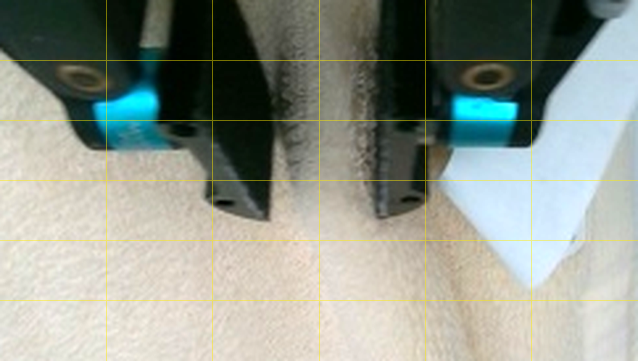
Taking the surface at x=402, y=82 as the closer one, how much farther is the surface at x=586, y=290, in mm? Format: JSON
{"value_mm": 65}
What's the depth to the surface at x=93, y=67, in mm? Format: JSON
{"value_mm": 70}
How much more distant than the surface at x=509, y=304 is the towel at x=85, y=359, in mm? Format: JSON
{"value_mm": 24}
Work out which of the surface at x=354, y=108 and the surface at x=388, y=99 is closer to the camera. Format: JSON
{"value": "surface at x=388, y=99"}
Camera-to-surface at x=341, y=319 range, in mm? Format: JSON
{"value_mm": 151}
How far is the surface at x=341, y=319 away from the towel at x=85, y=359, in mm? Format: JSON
{"value_mm": 72}
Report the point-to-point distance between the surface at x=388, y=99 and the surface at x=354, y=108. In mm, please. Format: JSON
{"value_mm": 32}
